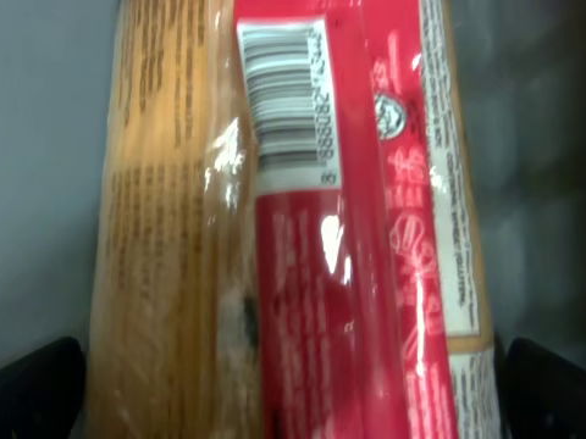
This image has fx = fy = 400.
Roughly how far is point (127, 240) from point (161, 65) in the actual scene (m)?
0.036 meters

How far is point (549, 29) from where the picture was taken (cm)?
11.1 centimeters

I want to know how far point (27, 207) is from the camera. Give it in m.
0.103 meters

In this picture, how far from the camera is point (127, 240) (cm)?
7.6 centimeters

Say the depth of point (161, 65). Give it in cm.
7.9 centimeters

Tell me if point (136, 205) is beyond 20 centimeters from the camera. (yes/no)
no

